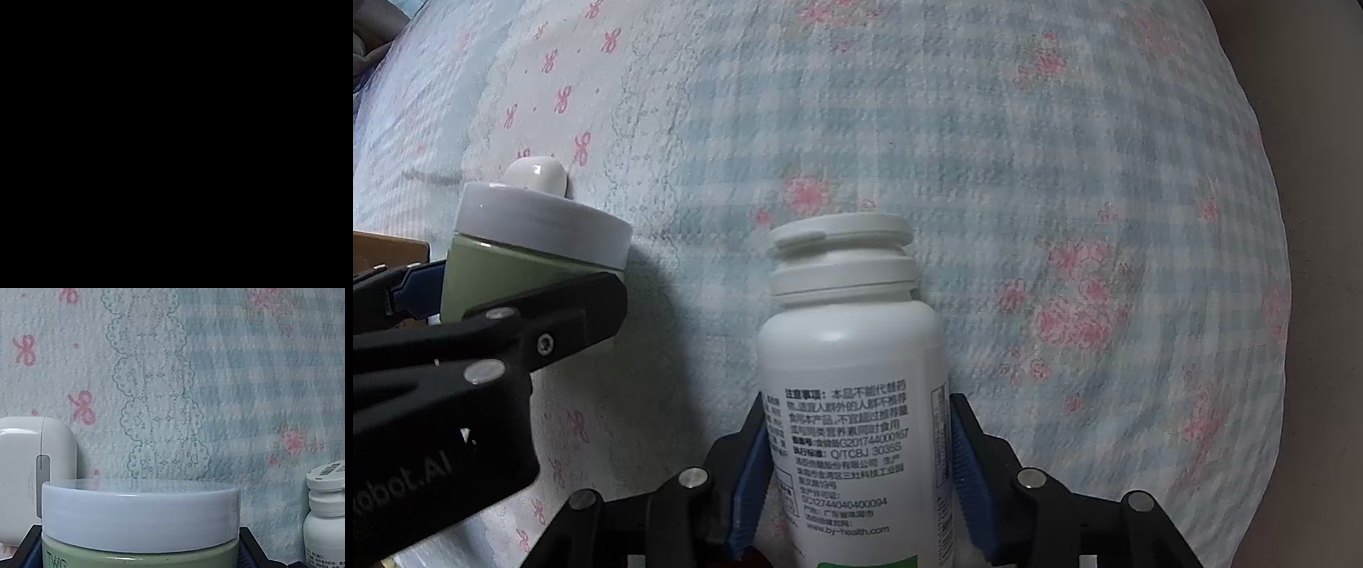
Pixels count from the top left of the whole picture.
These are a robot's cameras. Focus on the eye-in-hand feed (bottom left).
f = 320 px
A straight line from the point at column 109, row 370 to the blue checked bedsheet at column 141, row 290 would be five centimetres long.
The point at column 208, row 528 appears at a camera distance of eight centimetres.
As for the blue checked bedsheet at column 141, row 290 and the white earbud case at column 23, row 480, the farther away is the blue checked bedsheet.
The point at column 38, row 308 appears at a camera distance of fourteen centimetres.
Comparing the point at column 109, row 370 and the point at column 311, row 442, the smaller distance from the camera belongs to the point at column 109, row 370.
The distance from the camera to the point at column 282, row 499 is sixteen centimetres.
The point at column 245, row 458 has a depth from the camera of sixteen centimetres.
